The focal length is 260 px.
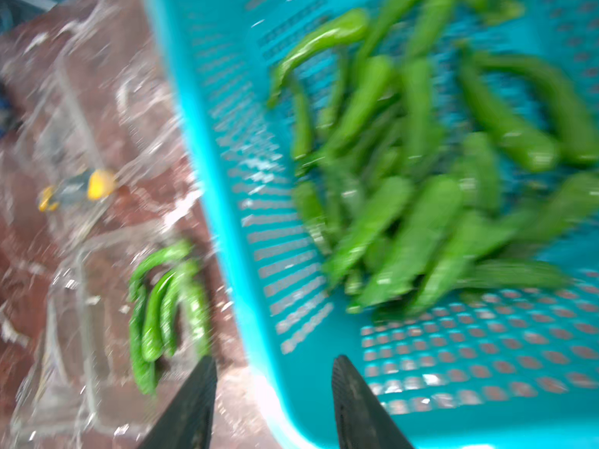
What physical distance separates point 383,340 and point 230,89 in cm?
21.1

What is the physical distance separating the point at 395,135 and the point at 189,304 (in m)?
0.240

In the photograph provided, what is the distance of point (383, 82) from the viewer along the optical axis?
200 mm

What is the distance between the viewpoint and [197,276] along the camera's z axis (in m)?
0.272

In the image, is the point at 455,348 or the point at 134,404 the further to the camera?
the point at 134,404

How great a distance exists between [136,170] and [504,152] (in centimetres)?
36.0

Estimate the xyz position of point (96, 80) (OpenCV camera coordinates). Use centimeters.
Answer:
(-27.7, -18.4, 32.1)

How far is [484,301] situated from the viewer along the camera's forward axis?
0.620 ft

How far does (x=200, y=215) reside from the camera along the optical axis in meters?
0.275

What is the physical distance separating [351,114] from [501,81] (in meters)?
0.113

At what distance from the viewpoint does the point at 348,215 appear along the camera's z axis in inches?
8.18

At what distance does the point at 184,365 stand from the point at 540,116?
376mm

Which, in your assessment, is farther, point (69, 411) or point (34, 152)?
point (34, 152)

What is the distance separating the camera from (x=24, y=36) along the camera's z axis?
369 millimetres

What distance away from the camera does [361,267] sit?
0.652 feet

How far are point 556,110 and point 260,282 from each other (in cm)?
22.3

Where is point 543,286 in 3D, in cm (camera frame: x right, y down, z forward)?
(14.5, 3.5, 17.3)

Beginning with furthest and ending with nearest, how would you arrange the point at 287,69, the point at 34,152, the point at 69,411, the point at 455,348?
1. the point at 34,152
2. the point at 69,411
3. the point at 287,69
4. the point at 455,348

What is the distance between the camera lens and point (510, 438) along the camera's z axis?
0.115m

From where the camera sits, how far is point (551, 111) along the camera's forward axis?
0.637ft

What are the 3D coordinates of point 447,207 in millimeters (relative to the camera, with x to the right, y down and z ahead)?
(87, -10, 165)

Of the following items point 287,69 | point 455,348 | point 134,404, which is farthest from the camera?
point 134,404

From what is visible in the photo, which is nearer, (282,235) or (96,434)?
(282,235)
